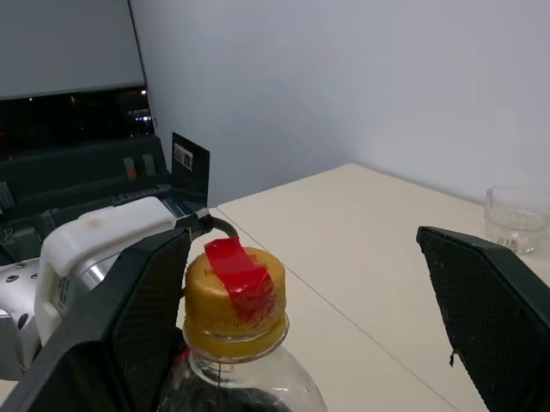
Query: Guess how far the point at (127,306) is from the lens.
Result: 6.1 centimeters
Query: Am I right that the point at (304,65) is closer to the camera than the point at (187,302), or not? Write 1 for yes and 0 for no.
Result: 0
Query: Judge whether the point at (539,231) lies more than 30 centimeters away from the camera. Write 1 for yes and 0 for no.
Result: 1
Query: Let me know the depth of the point at (485,351).
Result: 7.2 centimeters
